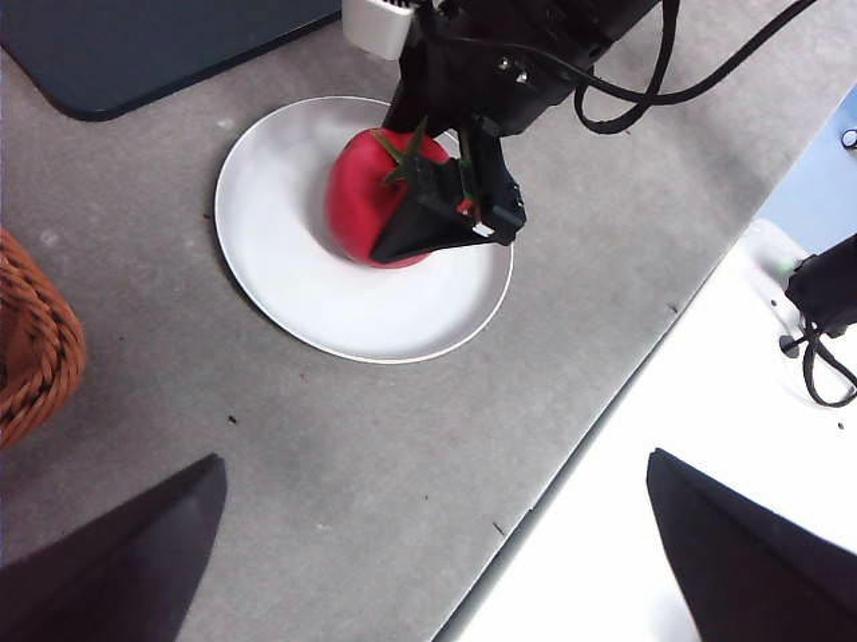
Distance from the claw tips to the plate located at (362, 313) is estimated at 24.9 centimetres.
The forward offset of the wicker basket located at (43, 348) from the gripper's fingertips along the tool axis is 12.0 centimetres.
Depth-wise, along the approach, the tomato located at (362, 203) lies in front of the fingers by 22.5 centimetres.
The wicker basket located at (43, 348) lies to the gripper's left.
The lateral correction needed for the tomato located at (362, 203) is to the left.
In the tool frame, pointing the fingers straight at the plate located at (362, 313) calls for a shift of 4.7 centimetres left and 5.2 centimetres down.
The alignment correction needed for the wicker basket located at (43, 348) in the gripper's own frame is 15.9 centimetres left and 2.5 centimetres down.
